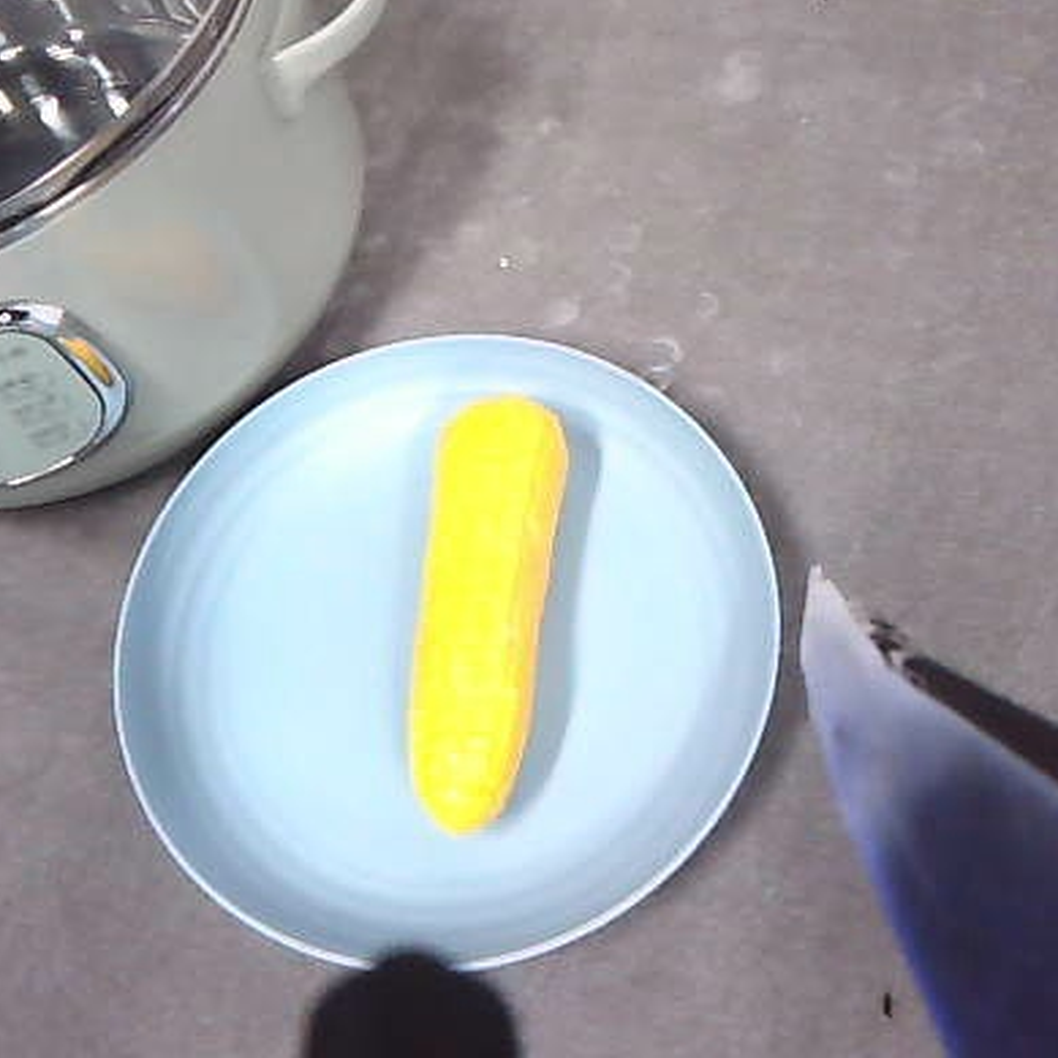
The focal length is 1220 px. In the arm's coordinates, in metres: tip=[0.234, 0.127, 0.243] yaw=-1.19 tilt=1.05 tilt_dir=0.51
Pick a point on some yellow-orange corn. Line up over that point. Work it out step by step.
Yellow-orange corn: at (485, 599)
Where the gripper would land: (580, 1054)
Error right in the image ~ -0.014 m
Error up in the image ~ 0.109 m
Image right, in the arm's axes = (cos(yaw), sin(yaw)) = (cos(-1.19), sin(-1.19)) = (0.372, -0.928)
Image up, in the arm's axes = (-sin(yaw), cos(yaw)) = (0.928, 0.372)
Move = error right * image right + error up * image up = -0.014 * (0.372, -0.928) + 0.109 * (0.928, 0.372) = (0.096, 0.054) m
Target = tip + move = (0.234, 0.127) + (0.096, 0.054) = (0.330, 0.181) m
Distance to move = sqrt(0.096**2 + 0.054**2) = 0.110 m
Lined up before moving (within 0.02 m)? 0.110 >= 0.02, so no
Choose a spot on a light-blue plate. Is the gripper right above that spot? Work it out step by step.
Light-blue plate: at (265, 651)
Where the gripper would land: (580, 1054)
Error right in the image ~ -0.089 m
Error up in the image ~ 0.114 m
Image right, in the arm's axes = (cos(yaw), sin(yaw)) = (cos(-1.19), sin(-1.19)) = (0.372, -0.928)
Image up, in the arm's axes = (-sin(yaw), cos(yaw)) = (0.928, 0.372)
Move = error right * image right + error up * image up = -0.089 * (0.372, -0.928) + 0.114 * (0.928, 0.372) = (0.073, 0.125) m
Target = tip + move = (0.234, 0.127) + (0.073, 0.125) = (0.307, 0.252) m
Distance to move = sqrt(0.073**2 + 0.125**2) = 0.145 m
Lined up (within 0.02 m)? 0.145 >= 0.02, so no
